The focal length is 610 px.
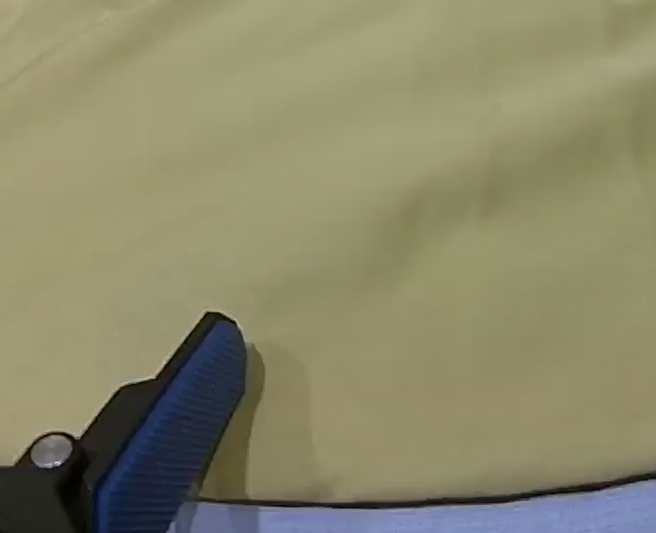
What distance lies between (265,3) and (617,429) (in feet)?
0.574

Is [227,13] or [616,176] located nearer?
[616,176]

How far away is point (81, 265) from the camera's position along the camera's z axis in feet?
0.481

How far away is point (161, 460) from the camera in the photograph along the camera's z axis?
89 millimetres

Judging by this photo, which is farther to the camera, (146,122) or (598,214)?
(146,122)

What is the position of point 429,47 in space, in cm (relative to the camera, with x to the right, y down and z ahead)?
(2.8, -6.4, 16.9)

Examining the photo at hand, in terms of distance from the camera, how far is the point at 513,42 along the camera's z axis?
0.537ft

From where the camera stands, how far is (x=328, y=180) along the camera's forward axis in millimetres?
147

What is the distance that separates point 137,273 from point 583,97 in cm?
12.2

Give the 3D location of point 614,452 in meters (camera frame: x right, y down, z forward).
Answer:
(0.048, 0.035, 0.097)

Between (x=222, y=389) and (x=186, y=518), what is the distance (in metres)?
0.027

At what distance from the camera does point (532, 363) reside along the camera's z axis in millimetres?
110

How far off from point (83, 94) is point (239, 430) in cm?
12.9

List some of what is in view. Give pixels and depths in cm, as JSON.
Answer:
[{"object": "pants", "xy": [466, 101], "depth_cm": 15.3}]

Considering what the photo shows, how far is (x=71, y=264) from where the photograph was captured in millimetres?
148

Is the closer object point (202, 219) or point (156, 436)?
point (156, 436)

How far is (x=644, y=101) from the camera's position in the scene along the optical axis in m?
0.140

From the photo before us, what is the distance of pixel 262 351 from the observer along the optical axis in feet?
0.408
